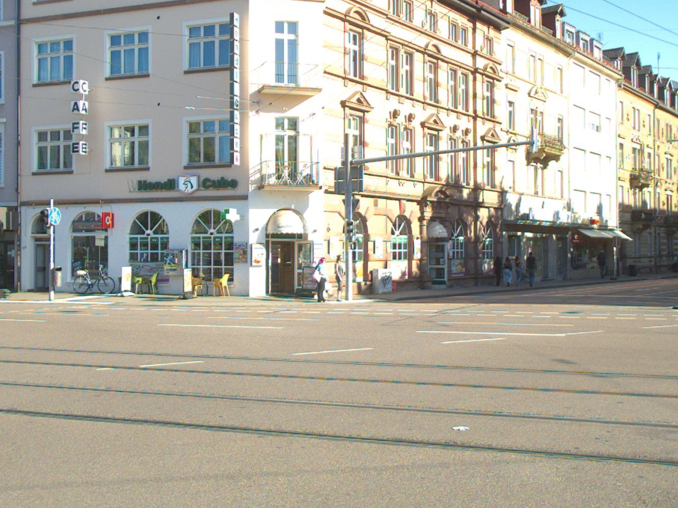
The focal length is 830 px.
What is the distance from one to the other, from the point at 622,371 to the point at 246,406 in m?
5.05

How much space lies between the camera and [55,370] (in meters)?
10.5

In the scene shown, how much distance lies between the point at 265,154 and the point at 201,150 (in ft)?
9.45

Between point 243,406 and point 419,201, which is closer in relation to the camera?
point 243,406

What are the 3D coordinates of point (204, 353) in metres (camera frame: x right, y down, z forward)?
(-2.04, 1.43, 12.49)

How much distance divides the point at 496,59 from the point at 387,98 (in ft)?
40.0

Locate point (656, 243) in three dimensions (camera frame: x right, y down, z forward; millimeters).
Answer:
(28686, -925, 76547)

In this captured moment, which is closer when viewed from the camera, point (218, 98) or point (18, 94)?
point (218, 98)

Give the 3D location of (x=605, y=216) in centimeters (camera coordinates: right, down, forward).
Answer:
(2043, -276, 6476)

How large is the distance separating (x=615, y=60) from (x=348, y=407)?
6541 centimetres

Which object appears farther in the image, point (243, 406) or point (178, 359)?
point (178, 359)

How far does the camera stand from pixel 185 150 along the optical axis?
34.4 m

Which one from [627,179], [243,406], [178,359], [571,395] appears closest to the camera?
[243,406]

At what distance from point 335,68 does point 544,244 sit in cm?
2529

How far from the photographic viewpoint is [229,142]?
112 feet

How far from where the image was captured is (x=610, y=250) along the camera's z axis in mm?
60229

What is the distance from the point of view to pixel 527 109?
52590mm

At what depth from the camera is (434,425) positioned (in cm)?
729

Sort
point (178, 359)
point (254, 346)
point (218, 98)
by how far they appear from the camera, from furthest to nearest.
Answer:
point (218, 98) → point (254, 346) → point (178, 359)

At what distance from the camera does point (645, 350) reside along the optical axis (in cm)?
1221

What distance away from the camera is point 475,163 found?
46647 mm

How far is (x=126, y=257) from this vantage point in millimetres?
35307

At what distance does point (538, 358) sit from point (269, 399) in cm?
476
